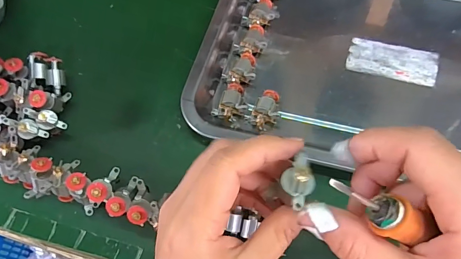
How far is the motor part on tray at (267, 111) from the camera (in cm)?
31.1
